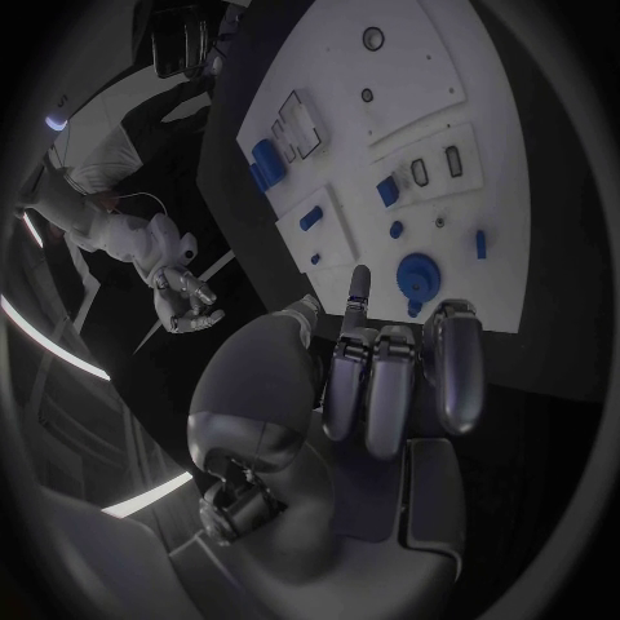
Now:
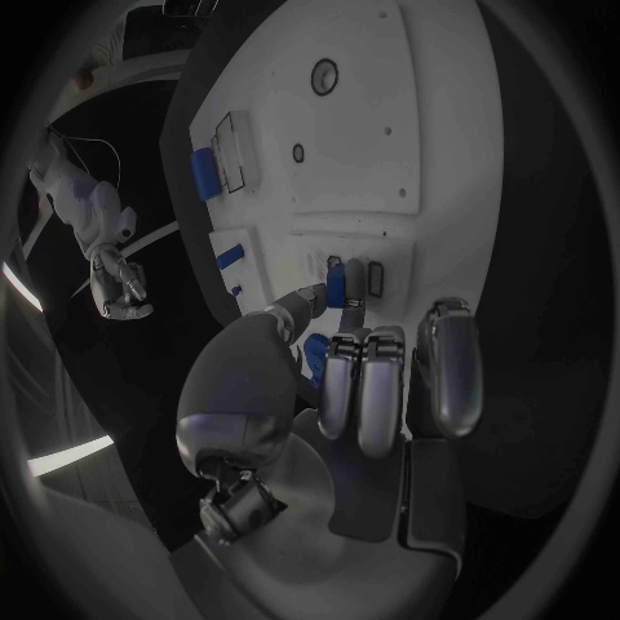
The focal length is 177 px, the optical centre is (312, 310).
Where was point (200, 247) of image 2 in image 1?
[261, 250]
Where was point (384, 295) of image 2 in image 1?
[464, 171]
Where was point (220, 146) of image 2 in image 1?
[284, 126]
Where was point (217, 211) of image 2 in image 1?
[283, 194]
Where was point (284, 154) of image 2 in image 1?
[355, 100]
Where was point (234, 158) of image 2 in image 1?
[303, 125]
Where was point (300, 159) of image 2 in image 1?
[369, 99]
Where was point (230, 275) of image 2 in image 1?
[305, 250]
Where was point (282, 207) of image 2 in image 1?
[357, 148]
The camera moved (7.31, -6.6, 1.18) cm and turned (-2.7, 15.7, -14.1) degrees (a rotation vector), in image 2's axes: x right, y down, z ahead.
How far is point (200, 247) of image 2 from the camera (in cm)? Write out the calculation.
Match in image 1: (261, 250)
Lens distortion: too large to triangulate
Depth by eye: about 41.0 cm
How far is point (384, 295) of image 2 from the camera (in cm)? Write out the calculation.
Match in image 1: (464, 171)
Lens distortion: too large to triangulate
Depth by eye: about 12.8 cm
